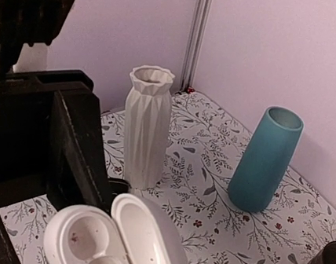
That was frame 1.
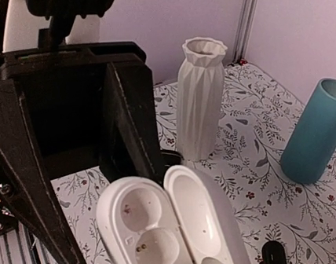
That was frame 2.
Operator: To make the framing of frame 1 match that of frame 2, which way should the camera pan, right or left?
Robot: Left.
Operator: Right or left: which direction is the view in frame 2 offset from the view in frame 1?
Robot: Left.
